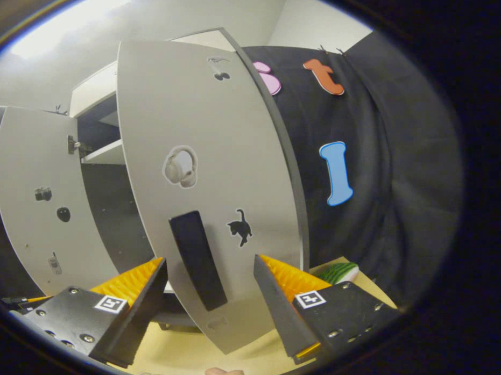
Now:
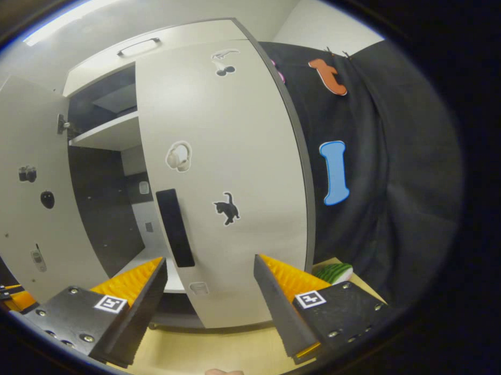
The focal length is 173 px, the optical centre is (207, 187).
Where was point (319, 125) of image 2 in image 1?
[318, 128]
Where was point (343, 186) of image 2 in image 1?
[346, 186]
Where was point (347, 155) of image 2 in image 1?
[349, 155]
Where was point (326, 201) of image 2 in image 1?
[330, 202]
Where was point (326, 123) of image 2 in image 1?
[325, 124]
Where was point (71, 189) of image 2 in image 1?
[87, 203]
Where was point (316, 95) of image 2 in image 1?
[313, 97]
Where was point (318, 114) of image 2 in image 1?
[317, 116]
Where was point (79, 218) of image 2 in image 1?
[96, 229]
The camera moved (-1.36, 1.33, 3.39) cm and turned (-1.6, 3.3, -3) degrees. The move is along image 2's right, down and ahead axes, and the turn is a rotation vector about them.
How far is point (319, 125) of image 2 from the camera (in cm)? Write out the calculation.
Same point in image 1: (318, 128)
Lens distortion: too large to triangulate
Estimated depth ≈ 54.7 cm
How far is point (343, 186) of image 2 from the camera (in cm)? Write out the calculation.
Same point in image 1: (346, 186)
Lens distortion: too large to triangulate
Estimated depth ≈ 58.1 cm
